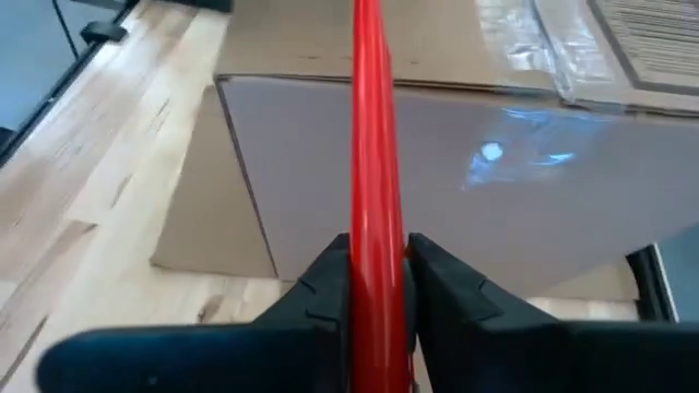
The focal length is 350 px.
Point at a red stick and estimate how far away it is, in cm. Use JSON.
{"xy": [379, 336], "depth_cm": 7.2}
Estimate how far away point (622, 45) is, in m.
0.152
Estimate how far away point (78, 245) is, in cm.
36.2
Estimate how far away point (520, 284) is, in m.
0.326
